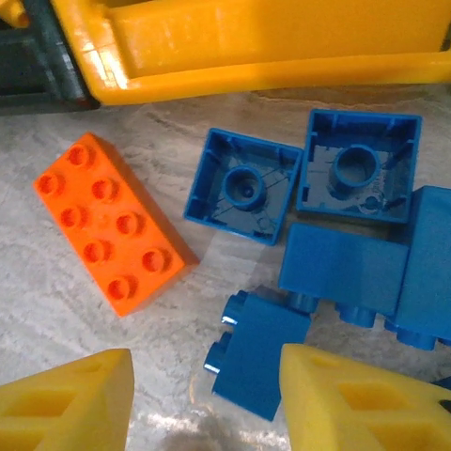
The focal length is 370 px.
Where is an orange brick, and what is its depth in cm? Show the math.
Pixel: (110, 224)
Edge pixels: (60, 157), (160, 290)
Size in pixels = sqrt((160 - 60)^2 + (290 - 157)^2) = 166 px
Actual size ≈ 6.3 cm
Depth = focal length * actual size / size in pixels = 370 * 6.3 / 166 = 14.0 cm
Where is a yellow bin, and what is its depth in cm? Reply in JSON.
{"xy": [277, 42], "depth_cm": 10.2}
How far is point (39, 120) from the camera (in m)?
0.166
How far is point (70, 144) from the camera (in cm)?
16.1
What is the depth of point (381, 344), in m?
0.125
